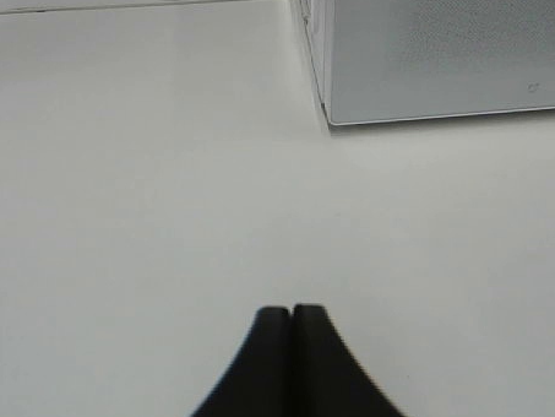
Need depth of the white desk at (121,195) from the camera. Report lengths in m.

0.488m.

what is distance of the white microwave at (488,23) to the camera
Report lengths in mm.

446mm.

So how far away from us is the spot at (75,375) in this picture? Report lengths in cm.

38.6cm.

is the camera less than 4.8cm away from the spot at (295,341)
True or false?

False.

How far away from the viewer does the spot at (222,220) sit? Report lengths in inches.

18.3in.

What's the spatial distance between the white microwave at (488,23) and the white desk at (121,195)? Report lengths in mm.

312mm.

